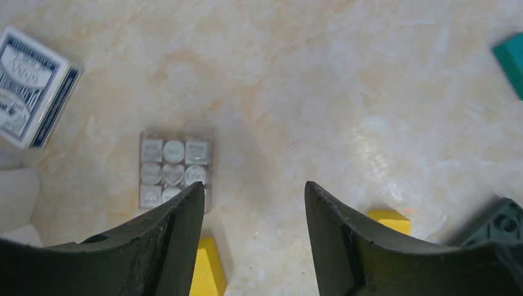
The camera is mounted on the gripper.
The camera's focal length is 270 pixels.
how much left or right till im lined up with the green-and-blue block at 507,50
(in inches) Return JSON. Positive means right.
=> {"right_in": 7.7}
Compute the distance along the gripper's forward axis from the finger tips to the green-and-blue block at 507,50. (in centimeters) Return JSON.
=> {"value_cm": 11.1}
